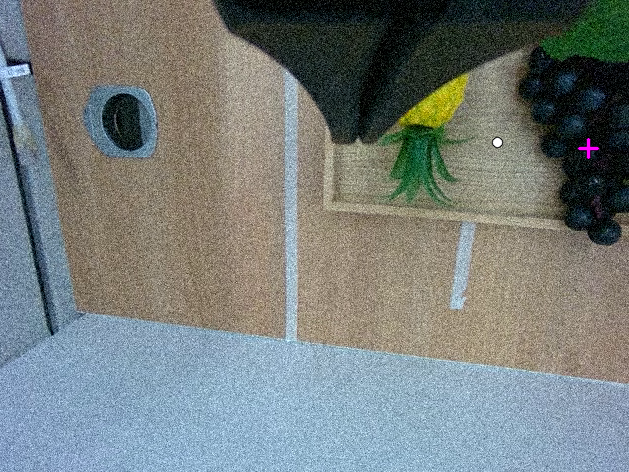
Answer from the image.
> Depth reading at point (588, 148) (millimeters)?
269
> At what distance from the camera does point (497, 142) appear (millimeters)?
312
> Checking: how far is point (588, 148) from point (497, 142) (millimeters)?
63
